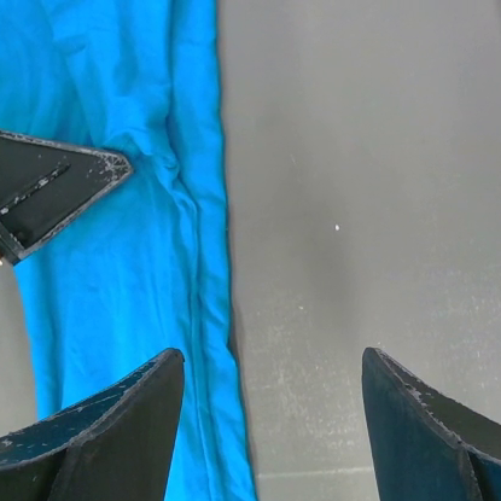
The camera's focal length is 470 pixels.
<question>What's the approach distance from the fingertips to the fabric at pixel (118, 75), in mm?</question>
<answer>195 millimetres</answer>
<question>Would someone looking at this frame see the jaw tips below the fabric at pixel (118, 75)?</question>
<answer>Yes</answer>
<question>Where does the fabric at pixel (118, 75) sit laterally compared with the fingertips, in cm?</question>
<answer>Left 9.2 centimetres</answer>
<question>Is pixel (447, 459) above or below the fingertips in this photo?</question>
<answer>Below</answer>
